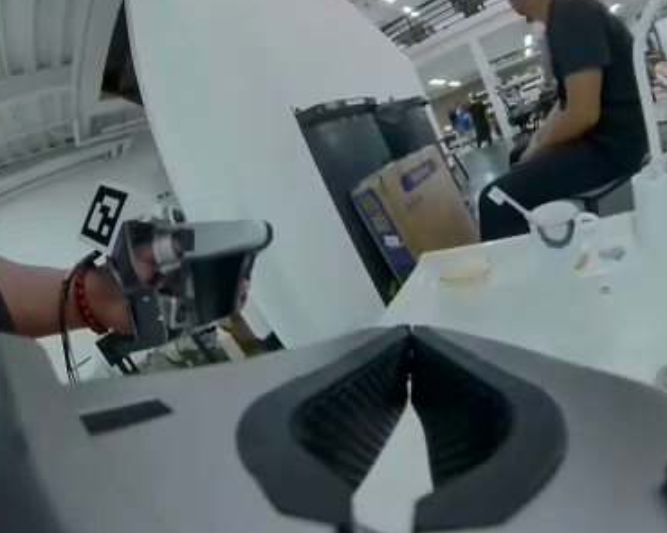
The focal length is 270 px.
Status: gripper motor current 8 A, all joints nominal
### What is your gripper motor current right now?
My gripper motor current is 8 A.

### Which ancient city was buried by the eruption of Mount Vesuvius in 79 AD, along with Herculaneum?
Pompeii

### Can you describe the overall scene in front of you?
A dark gripper is in the foreground, with a white table to the right holding a mug and other small items. On the left, a hand holds another gripper-like device with a black-and-white square marker, and on the right a person in dark clothes is sitting by the table. Dark bins and a cardboard box stand behind, in a large indoor space.

### Are the camera and the point at 563,224 separated by more than 0.2 meters?
yes

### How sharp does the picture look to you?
Somewhat soft and blurry

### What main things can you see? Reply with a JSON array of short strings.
["gripper", "hand holding a device", "square marker", "bins", "cardboard box", "seated person", "white table", "mug"]

